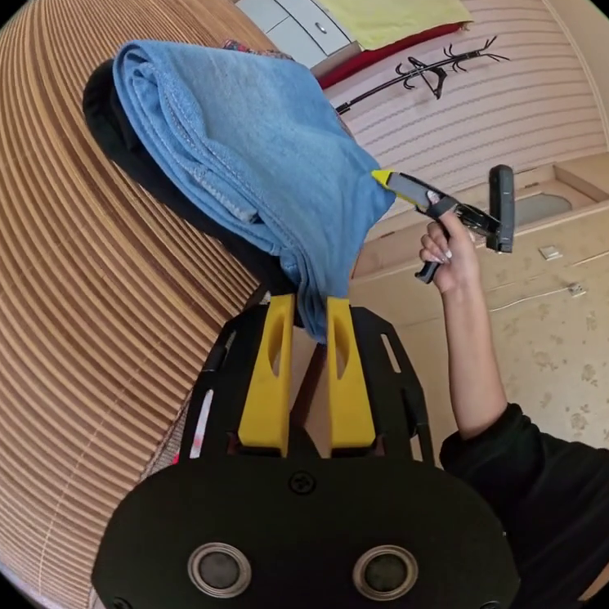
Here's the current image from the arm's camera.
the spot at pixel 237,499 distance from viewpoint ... 4.2 centimeters
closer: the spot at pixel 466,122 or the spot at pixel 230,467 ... the spot at pixel 230,467
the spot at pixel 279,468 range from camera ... 4.8 centimeters
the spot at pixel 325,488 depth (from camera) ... 4.4 centimeters
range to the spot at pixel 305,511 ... 4.0 centimeters
